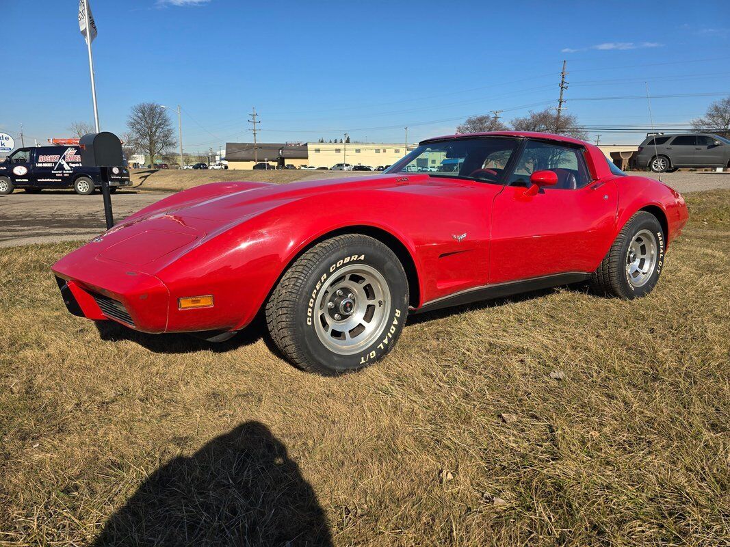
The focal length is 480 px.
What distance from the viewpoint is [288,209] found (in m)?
2.33

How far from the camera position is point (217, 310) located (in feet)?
7.16

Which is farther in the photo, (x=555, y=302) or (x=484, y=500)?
(x=555, y=302)

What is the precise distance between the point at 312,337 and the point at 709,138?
826 inches

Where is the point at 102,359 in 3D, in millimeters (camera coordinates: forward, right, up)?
(2623, -1440, -475)

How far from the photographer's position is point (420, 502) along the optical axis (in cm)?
153

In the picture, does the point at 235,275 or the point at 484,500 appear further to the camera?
the point at 235,275

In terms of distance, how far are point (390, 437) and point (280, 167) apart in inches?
3068

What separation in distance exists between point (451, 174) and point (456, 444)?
2109mm

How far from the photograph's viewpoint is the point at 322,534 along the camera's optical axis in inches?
55.5

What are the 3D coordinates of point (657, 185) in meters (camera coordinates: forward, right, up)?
(4.17, 2.55, 0.77)

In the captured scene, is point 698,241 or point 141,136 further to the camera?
point 141,136

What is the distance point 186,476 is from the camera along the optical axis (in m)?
1.65

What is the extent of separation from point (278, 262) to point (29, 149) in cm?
1936

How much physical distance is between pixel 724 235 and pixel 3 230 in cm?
1087

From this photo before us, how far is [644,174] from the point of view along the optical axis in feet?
59.1

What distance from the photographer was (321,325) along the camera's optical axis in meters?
2.48

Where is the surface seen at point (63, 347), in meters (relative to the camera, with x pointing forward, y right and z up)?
(2.76, -1.74, -0.42)

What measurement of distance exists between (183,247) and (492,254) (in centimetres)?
178

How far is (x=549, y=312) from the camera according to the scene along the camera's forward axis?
346 centimetres

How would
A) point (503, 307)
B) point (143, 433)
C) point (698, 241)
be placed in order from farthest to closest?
point (698, 241) > point (503, 307) > point (143, 433)

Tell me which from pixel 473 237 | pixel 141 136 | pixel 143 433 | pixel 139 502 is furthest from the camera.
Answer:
pixel 141 136

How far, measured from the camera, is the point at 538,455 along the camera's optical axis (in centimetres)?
174
